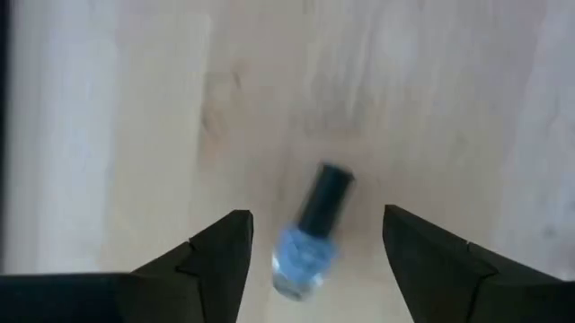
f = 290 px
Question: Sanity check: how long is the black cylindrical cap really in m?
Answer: 0.033 m.

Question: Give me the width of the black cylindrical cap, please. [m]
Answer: 0.015 m.

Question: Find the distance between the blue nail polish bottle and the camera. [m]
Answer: 0.134 m.

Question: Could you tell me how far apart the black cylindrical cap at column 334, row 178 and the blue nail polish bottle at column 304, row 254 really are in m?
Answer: 0.038 m.

